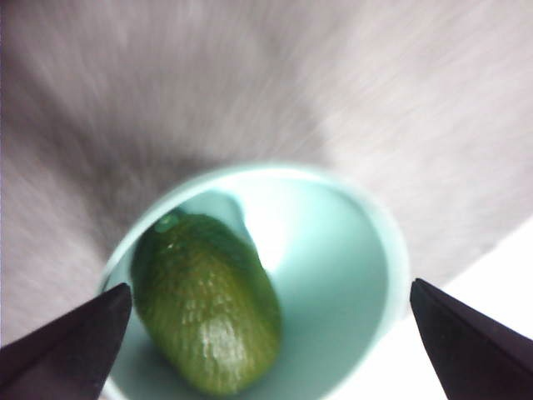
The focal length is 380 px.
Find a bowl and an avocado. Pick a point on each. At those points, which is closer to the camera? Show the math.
Bowl: pixel (330, 245), depth ≈ 18.2 cm
Avocado: pixel (206, 303), depth ≈ 13.8 cm
Compare the depths: 13.8 < 18.2
Answer: avocado
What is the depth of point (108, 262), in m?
0.171
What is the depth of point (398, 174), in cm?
20.7
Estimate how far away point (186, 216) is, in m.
0.163
